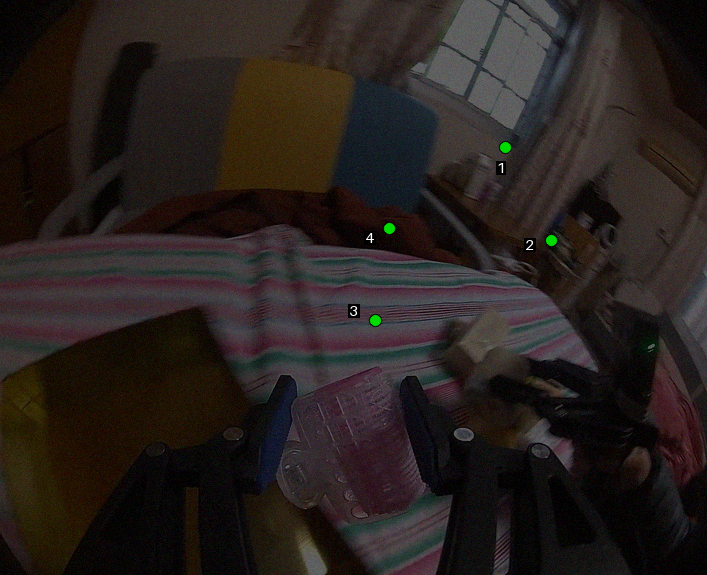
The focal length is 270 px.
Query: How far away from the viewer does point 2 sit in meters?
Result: 1.39 meters
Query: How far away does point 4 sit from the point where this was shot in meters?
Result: 0.57 meters
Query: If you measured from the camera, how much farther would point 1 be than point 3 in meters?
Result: 0.84 meters
